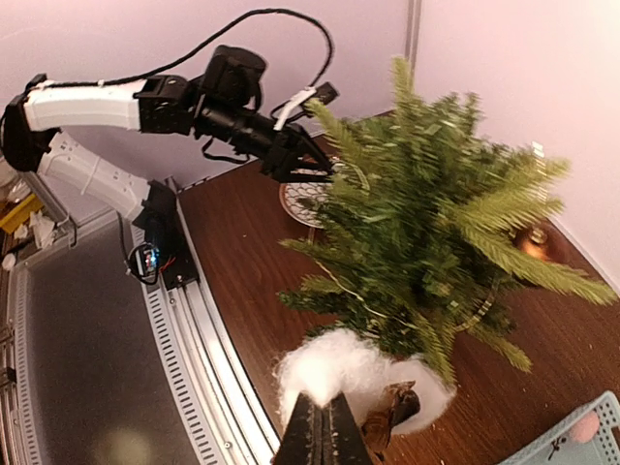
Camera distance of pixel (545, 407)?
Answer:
15.4 in
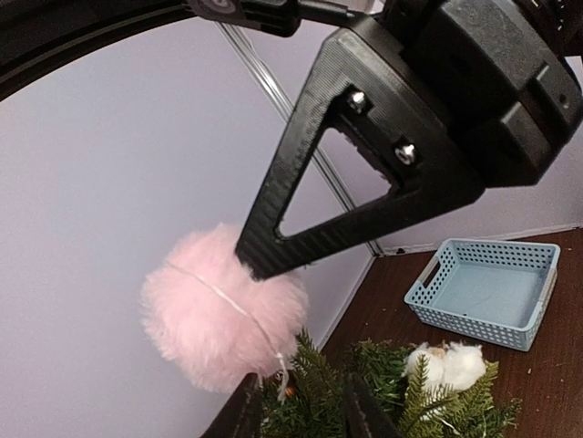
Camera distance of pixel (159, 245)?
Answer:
23.4 in
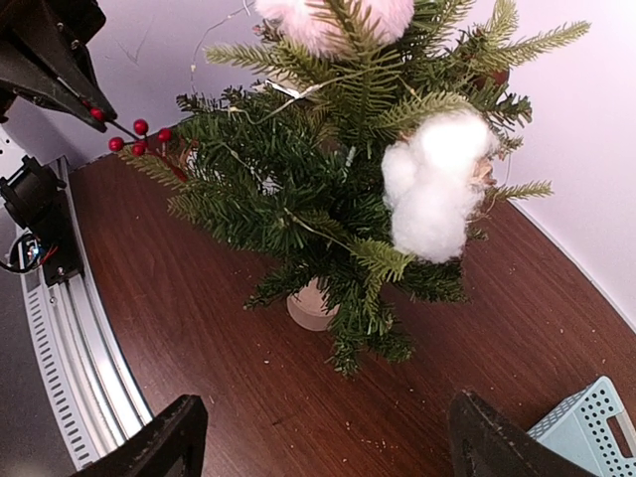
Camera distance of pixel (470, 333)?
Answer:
17.0 in
